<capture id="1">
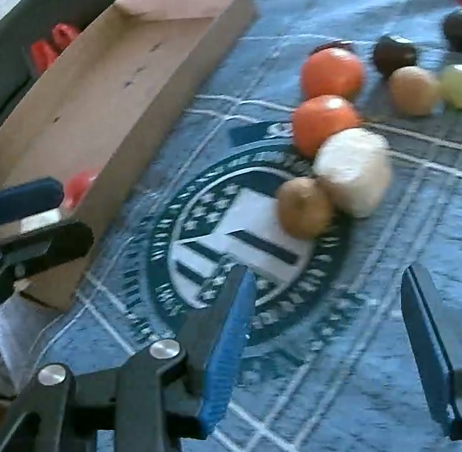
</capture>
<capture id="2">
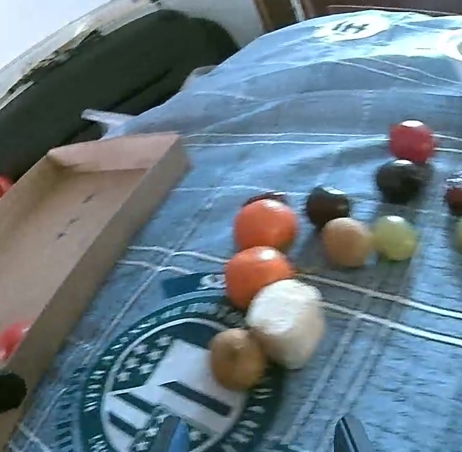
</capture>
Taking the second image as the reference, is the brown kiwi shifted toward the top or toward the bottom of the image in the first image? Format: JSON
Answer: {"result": "toward the top"}
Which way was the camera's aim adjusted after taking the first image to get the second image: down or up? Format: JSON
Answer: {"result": "up"}
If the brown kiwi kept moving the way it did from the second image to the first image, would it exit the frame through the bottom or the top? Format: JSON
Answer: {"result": "the top"}
